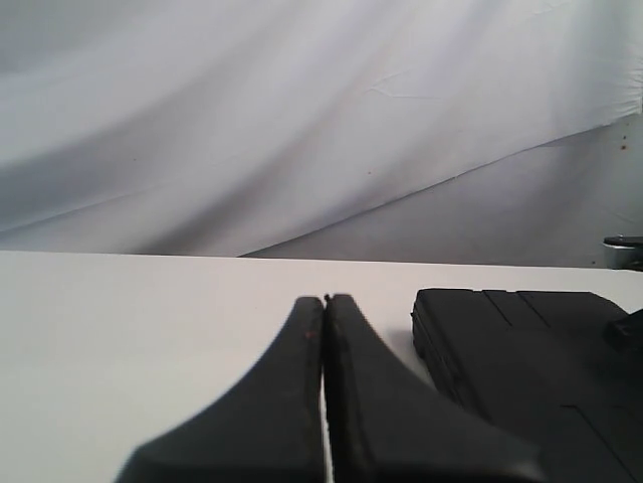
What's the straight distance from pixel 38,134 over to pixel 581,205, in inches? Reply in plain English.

Taking depth into account, pixel 38,134 and pixel 581,205 are 40.2in apart.

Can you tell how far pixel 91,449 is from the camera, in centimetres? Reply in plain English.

The distance from the camera to pixel 91,449 is 38.0cm.

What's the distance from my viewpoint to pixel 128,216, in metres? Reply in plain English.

In camera coordinates, pixel 128,216 has a depth of 0.901m.

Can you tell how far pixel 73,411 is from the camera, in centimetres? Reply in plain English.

Measured from the camera, pixel 73,411 is 41.7cm away.

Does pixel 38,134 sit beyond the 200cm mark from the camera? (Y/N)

N.

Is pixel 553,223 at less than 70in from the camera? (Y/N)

Y.

